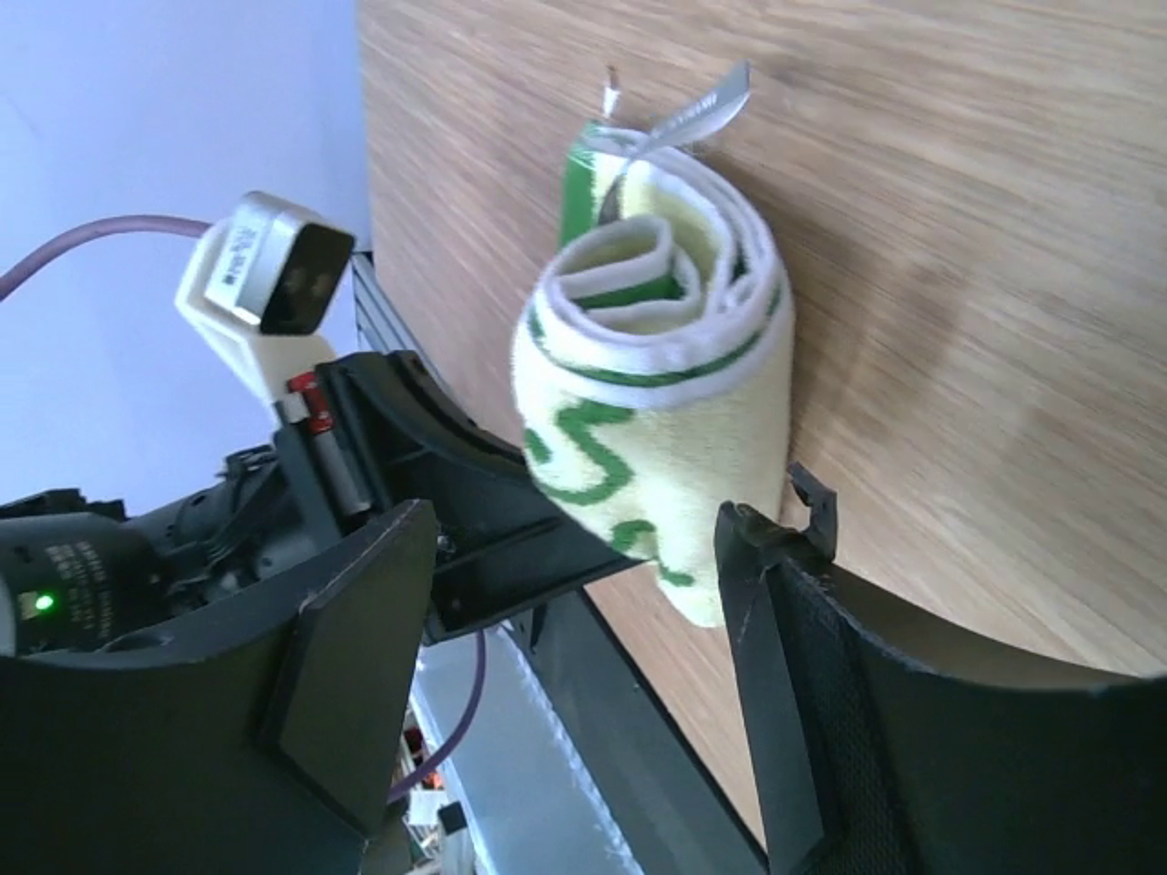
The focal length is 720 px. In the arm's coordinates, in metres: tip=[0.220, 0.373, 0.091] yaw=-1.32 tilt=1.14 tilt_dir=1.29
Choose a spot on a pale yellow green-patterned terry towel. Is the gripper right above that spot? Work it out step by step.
Pale yellow green-patterned terry towel: pixel (613, 372)
Spot straight below the gripper: (846, 453)
Offset right in the image ~ -0.016 m
Offset up in the image ~ 0.026 m
Image right, in the arm's axes = (cos(yaw), sin(yaw)) = (cos(-1.32), sin(-1.32)) = (0.248, -0.969)
Image up, in the arm's axes = (-sin(yaw), cos(yaw)) = (0.969, 0.248)
Move = offset right * image right + offset up * image up = -0.016 * (0.248, -0.969) + 0.026 * (0.969, 0.248) = (0.021, 0.022) m
Goal = tip + move = (0.220, 0.373) + (0.021, 0.022) = (0.241, 0.395) m
Length of the move = sqrt(0.021**2 + 0.022**2) = 0.030 m
Lined up (within 0.02 m)? 0.030 >= 0.02, so no
